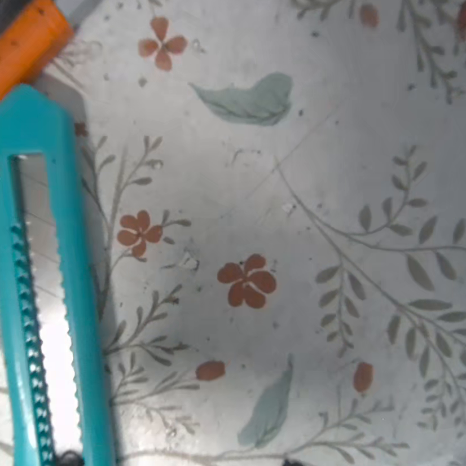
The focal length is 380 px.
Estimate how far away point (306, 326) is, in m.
0.120
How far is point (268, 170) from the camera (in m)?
0.112
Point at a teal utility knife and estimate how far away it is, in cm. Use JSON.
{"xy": [51, 344], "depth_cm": 11.9}
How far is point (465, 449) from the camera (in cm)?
12.7
